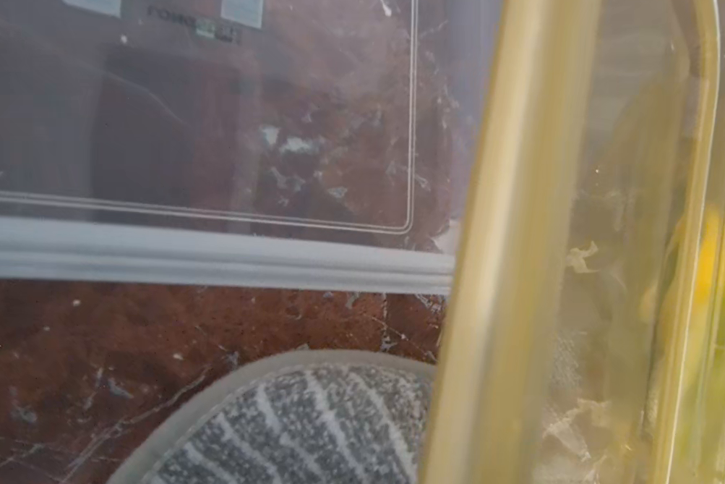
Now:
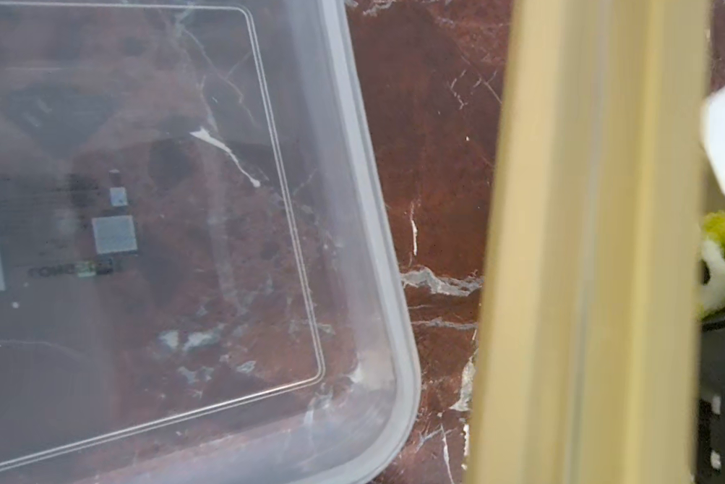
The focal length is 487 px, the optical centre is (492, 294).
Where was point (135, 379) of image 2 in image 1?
[225, 162]
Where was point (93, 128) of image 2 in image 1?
out of view
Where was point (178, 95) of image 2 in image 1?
out of view
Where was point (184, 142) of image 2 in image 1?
out of view
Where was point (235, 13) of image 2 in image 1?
out of view
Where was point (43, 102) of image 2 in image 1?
out of view
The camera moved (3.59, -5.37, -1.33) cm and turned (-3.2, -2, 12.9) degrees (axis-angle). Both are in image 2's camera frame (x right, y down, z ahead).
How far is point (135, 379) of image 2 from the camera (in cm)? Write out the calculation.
Match in image 1: (225, 162)
Lens distortion: small, but non-square pixels can throw off triangulation
Depth by eye ≈ 16.1 cm
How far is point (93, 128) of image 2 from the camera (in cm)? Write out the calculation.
Match in image 1: out of view, so can't triangulate
Depth by eye ≈ 16.0 cm
